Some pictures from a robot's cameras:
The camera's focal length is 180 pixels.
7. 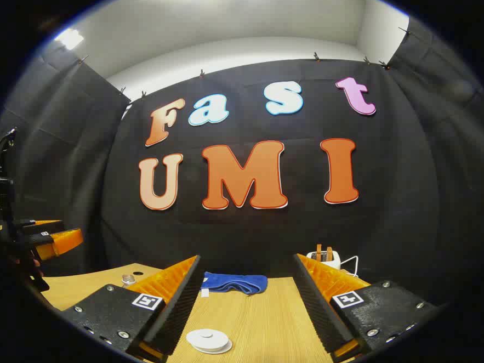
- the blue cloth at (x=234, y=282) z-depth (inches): 20.9
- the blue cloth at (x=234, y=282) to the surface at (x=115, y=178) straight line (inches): 35.2
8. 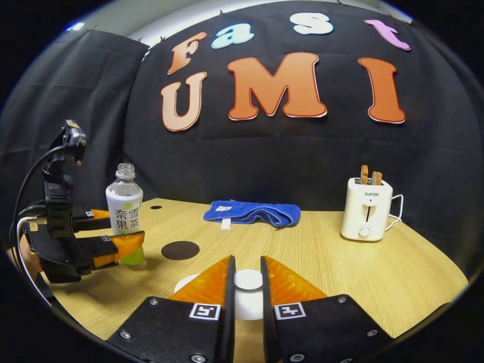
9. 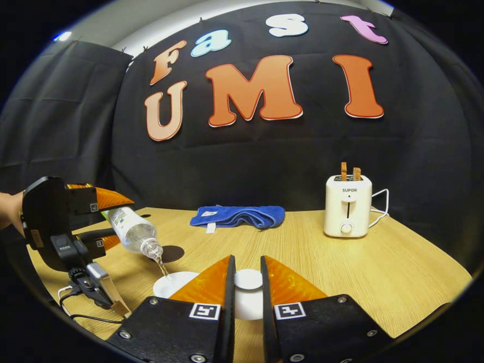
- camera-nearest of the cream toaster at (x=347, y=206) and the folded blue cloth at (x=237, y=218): cream toaster
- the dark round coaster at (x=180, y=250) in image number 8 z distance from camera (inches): 14.1
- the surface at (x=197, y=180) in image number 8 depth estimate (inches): 27.7
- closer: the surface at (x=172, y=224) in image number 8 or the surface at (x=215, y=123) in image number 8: surface at (x=172, y=224) in image number 8
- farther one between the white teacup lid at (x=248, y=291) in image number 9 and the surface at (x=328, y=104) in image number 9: surface at (x=328, y=104) in image number 9
